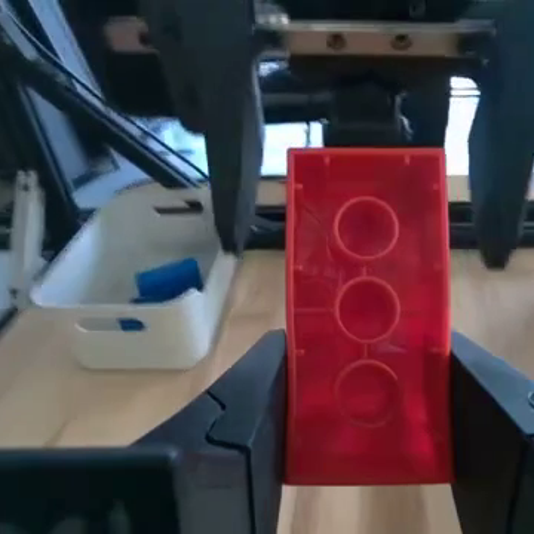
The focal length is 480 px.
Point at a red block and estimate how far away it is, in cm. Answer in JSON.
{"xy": [367, 227], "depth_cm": 9.3}
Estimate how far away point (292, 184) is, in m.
0.094
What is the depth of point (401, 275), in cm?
9.2
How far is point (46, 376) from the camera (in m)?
0.425
